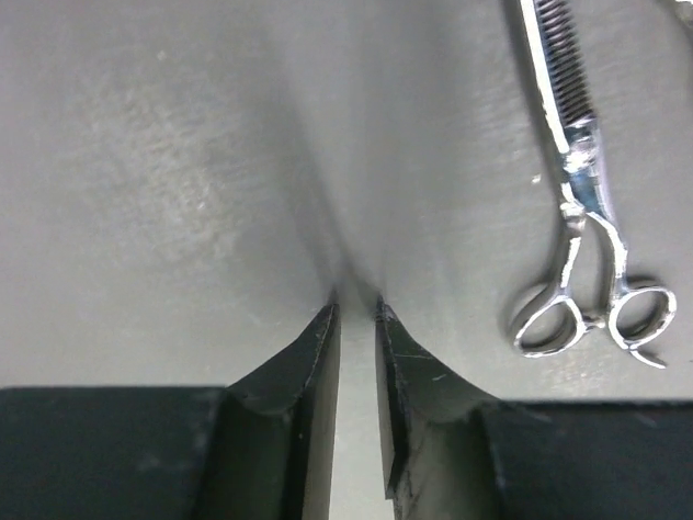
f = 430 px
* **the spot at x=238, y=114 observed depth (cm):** 12
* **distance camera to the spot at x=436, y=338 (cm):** 16
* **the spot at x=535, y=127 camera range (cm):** 12
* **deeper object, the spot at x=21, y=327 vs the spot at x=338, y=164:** spot at x=21, y=327
